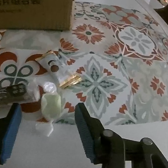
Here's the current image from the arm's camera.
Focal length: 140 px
Seen from the camera, of the white-and-gold packet @ (57,68) and the patterned tile mat @ (126,52) the further one is the patterned tile mat.
Seen from the camera, of point (116,130) and point (129,31) the further one is point (129,31).
Seen from the camera, of the pale green wrapped candy @ (51,105) and point (121,95) the further one is point (121,95).
